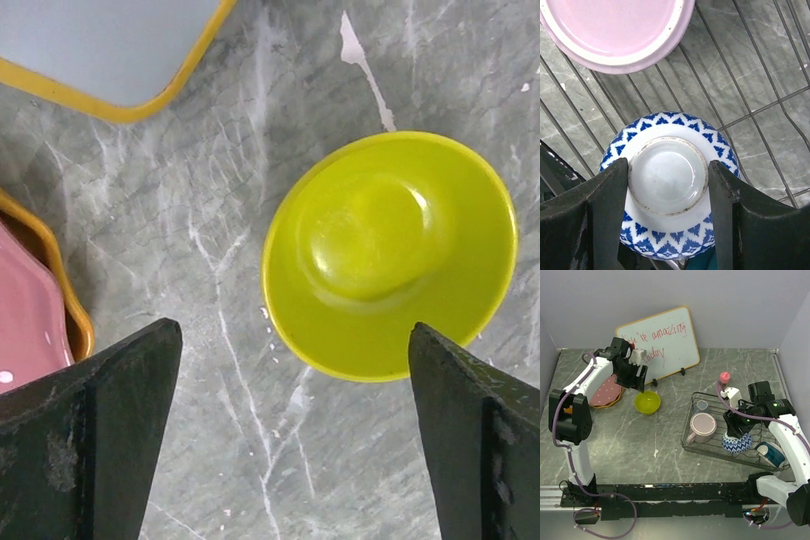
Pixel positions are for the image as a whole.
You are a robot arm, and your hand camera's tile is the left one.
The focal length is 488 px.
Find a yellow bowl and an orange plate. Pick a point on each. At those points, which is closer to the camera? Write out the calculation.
Yellow bowl: pixel (388, 253), depth ≈ 25.0 cm
Orange plate: pixel (51, 259), depth ≈ 20.1 cm
Compare the depths: 20.1 < 25.0
Closer to the camera: orange plate
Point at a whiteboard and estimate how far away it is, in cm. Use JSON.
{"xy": [62, 45], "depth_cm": 13.8}
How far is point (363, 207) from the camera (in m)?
0.238
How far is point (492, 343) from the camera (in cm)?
29.9
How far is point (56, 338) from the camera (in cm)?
20.3
